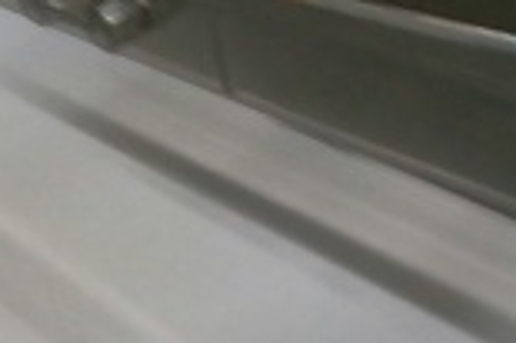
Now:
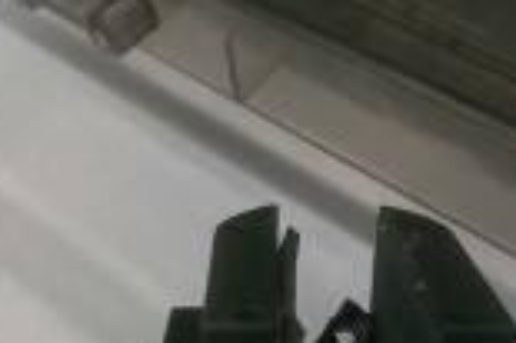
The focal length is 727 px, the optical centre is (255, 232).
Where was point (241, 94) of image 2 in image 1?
[229, 87]
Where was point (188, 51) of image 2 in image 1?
[180, 49]
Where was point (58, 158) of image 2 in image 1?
[77, 215]
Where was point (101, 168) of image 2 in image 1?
[117, 222]
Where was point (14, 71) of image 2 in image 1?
[46, 146]
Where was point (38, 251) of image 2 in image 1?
[47, 294]
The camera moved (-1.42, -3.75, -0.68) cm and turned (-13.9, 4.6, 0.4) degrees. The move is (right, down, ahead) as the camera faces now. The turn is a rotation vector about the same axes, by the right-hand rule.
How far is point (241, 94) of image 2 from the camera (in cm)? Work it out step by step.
Same point in image 1: (229, 87)
Lens distortion: small
Without the rotation = (229, 87) rotated by (13.9, -4.6, -0.4) degrees = (164, -111)
Disparity in y = -111 − 94 = -205 px
Pixels from centre = -111 − 232 = -343 px
Depth = (focal length × move down − pixels from centre × move ahead) ÷ disparity = (727 × (-3.75) − (-343) × (-0.68)) ÷ (-205) = (-2726.25 − 233.24) ÷ (-205) = -2959.49 ÷ (-205) = 14.4 cm
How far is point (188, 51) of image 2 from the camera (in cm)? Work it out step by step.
Same point in image 1: (180, 49)
Lens distortion: small
Without the rotation = (180, 49) rotated by (13.9, -4.6, -0.4) degrees = (107, -158)
Disparity in y = -158 − 51 = -209 px
Pixels from centre = -158 − 232 = -390 px
Depth = (focal length × move down − pixels from centre × move ahead) ÷ disparity = (727 × (-3.75) − (-390) × (-0.68)) ÷ (-209) = (-2726.25 − 265.2) ÷ (-209) = -2991.45 ÷ (-209) = 14.3 cm
